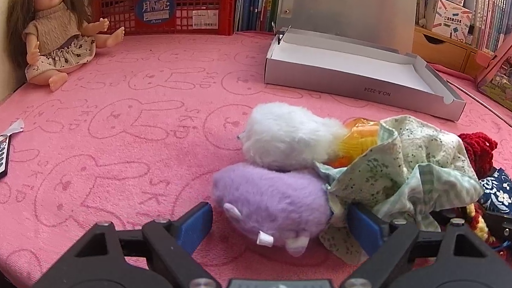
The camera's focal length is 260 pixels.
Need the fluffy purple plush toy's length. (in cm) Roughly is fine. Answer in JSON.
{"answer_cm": 6}
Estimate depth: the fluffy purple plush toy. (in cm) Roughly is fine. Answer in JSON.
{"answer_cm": 13}
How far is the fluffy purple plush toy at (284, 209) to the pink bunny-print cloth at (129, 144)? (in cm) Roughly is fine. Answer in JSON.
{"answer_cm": 16}
